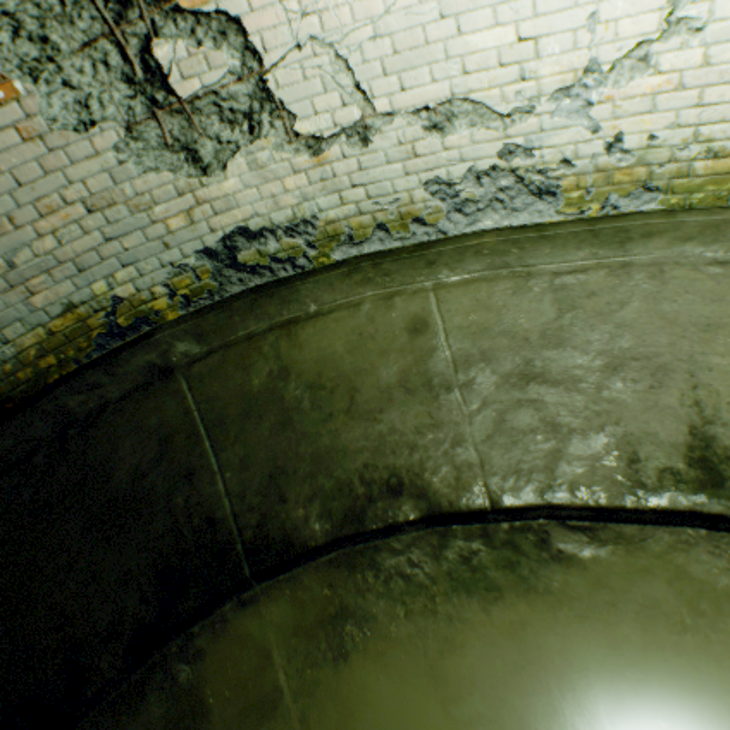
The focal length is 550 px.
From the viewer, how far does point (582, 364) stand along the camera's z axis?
3.06m

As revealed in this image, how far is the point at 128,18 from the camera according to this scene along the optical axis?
243 centimetres

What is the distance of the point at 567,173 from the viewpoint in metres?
3.00

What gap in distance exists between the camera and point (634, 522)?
2.64 meters

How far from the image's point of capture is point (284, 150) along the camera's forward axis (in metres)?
2.97

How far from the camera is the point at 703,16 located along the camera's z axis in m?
2.38

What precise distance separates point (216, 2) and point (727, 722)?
11.6 feet

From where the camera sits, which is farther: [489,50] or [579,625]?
[489,50]

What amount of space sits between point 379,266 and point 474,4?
1.47 m

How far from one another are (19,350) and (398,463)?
229 cm

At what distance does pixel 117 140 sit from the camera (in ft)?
9.00

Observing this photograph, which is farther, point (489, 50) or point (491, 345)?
point (491, 345)

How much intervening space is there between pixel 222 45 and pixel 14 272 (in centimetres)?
166

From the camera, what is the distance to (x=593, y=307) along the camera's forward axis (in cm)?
314

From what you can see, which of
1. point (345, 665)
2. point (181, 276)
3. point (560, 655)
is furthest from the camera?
point (181, 276)

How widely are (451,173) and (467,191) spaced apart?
0.15 metres

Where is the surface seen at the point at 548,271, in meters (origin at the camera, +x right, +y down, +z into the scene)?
(1.07, -0.56, 3.29)

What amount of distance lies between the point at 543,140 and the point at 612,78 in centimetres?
41

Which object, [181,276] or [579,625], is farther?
[181,276]

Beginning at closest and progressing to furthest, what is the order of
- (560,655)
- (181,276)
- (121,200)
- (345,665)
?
(560,655)
(345,665)
(121,200)
(181,276)

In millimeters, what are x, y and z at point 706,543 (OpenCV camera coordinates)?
(1451, 750, 2507)

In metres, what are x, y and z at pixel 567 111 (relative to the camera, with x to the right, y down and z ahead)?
(1.02, -1.29, 2.77)

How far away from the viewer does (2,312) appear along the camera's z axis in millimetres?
2975
